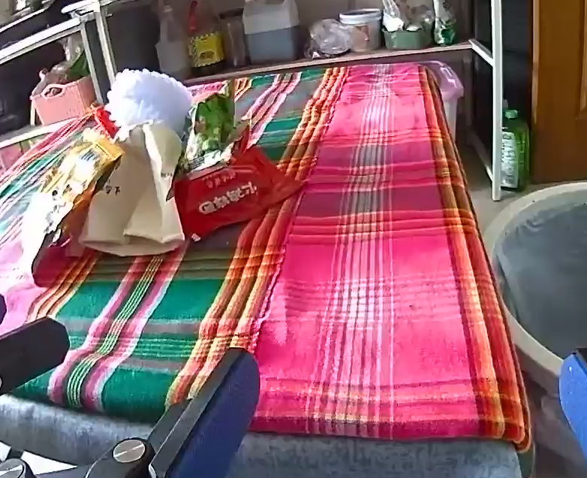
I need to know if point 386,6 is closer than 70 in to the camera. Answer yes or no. yes
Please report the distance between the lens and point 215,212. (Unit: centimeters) roughly 30.0 cm
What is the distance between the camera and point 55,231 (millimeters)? roughly 292 mm
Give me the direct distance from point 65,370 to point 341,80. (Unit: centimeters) roughly 48.4 cm
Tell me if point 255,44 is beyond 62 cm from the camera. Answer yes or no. yes
